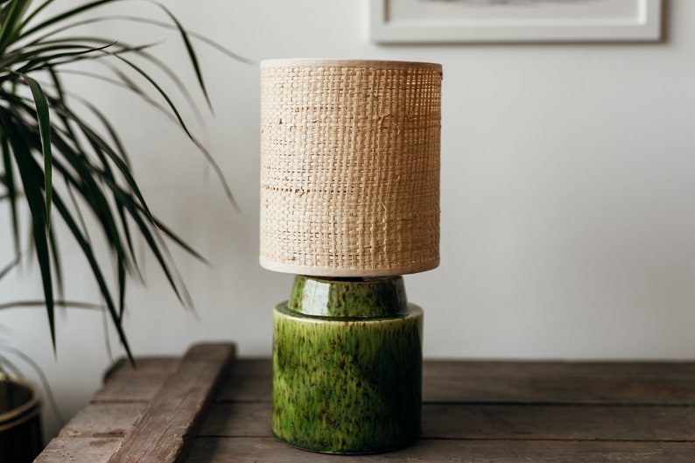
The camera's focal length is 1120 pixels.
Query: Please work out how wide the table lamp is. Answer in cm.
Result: 16.0
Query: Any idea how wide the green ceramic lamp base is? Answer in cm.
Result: 13.7
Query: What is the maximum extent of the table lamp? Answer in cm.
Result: 35.9
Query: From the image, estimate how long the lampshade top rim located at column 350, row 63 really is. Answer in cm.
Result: 16.0
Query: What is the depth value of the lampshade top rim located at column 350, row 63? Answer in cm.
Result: 98.3
